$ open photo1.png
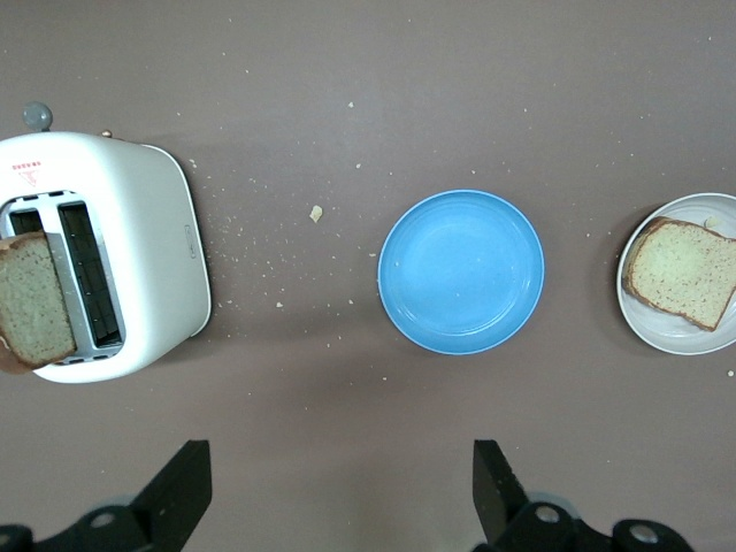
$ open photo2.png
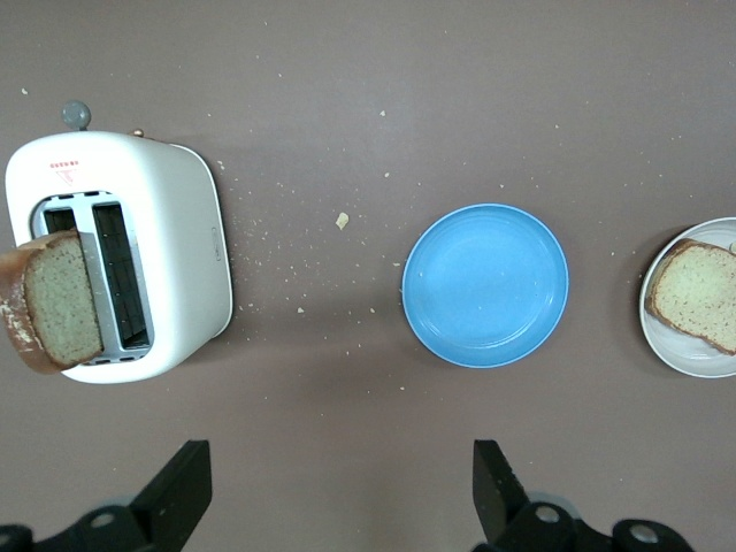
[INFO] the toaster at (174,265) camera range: 39.4 centimeters
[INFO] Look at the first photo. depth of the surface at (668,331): 56.0 centimeters
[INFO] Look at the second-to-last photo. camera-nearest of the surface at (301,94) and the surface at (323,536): the surface at (301,94)
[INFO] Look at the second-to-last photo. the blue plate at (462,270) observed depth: 54.8 centimeters
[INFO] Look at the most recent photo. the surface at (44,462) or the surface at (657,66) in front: the surface at (657,66)
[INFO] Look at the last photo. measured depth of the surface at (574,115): 51.8 centimeters
